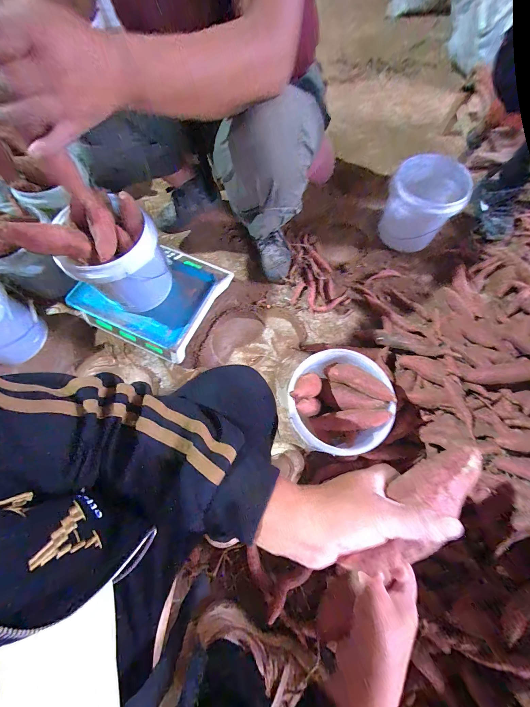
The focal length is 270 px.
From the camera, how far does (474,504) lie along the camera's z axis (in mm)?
538

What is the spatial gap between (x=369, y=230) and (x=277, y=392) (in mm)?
689

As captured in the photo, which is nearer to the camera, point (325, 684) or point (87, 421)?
point (87, 421)

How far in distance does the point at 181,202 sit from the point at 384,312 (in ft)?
2.364

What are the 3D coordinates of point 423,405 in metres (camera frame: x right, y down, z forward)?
(0.356, 0.117, 0.603)

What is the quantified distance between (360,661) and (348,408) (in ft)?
1.190

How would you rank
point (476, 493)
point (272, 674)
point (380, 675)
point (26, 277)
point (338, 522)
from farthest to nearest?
1. point (26, 277)
2. point (476, 493)
3. point (272, 674)
4. point (380, 675)
5. point (338, 522)

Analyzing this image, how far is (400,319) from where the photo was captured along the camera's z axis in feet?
2.496

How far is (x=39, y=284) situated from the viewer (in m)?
0.740

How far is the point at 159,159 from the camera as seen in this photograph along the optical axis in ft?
2.284

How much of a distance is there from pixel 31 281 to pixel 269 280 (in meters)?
0.658

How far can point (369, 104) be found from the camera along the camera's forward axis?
3.559ft

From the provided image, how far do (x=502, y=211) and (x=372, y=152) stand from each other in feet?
1.678

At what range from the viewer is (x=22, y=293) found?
2.454ft

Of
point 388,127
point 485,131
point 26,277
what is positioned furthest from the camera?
point 388,127

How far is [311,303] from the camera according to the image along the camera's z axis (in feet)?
2.636

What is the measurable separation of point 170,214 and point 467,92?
1125 millimetres

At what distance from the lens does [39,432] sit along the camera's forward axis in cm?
19.4

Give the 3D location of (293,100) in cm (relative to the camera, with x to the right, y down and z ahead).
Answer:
(5.0, -43.7, 46.4)

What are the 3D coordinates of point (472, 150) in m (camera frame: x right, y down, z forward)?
(0.730, -0.713, 0.945)

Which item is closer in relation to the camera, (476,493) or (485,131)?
(476,493)

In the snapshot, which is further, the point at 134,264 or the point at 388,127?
the point at 388,127

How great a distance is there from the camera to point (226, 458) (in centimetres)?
21.9
